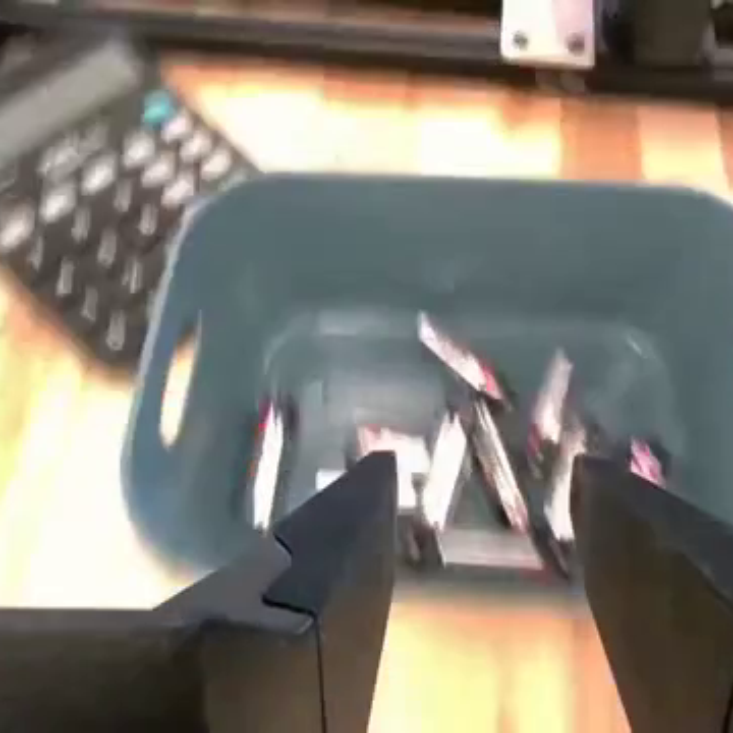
<question>If a gripper meant to grasp the rightmost of the black calculator or the silvery battery at pixel [491, 448] in the image slipped onto the other one, which did it end up grasping?</question>
<answer>The black calculator.</answer>
<question>If a reach ended at the silvery battery at pixel [491, 448] instead of the black calculator, which way must the arm go to fix it, right or left?</question>
<answer>Left.</answer>
<question>Turn the image upside down: which of the black calculator or the silvery battery at pixel [491, 448] would now appear lower?</question>
<answer>The black calculator.</answer>
